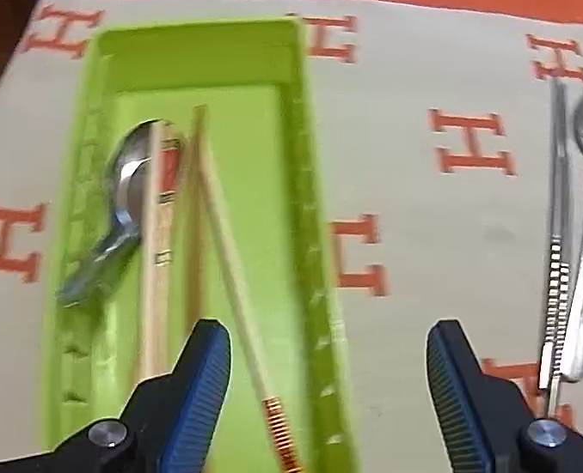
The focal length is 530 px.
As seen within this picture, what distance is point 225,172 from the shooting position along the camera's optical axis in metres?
0.278

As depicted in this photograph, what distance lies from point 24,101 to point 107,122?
0.221ft

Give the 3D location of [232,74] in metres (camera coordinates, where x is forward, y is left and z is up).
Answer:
(0.295, 0.035, 0.093)

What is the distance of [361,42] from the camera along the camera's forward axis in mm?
325

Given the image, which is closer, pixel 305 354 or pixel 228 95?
pixel 305 354

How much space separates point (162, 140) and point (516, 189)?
19.7 centimetres

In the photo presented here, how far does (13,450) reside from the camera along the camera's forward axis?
209mm

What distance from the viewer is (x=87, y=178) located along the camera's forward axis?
24.4 cm

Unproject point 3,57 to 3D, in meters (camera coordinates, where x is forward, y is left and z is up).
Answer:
(0.462, 0.299, 0.175)

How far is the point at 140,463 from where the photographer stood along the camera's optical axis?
79mm

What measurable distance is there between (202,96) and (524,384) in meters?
0.235

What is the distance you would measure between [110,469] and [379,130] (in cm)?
25.5

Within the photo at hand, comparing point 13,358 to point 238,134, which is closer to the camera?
point 13,358

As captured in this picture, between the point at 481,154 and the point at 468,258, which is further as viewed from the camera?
the point at 481,154

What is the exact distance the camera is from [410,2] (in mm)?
347

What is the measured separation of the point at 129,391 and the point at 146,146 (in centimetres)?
12.3

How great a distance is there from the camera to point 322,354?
0.707 feet

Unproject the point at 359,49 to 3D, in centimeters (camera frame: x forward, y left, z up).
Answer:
(32.3, -4.3, 12.0)

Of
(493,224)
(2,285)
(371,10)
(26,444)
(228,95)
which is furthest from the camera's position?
(371,10)

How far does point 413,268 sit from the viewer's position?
261 millimetres

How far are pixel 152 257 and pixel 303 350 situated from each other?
81 mm

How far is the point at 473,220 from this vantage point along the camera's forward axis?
273 millimetres

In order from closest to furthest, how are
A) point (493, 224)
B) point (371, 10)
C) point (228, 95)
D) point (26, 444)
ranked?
1. point (26, 444)
2. point (493, 224)
3. point (228, 95)
4. point (371, 10)
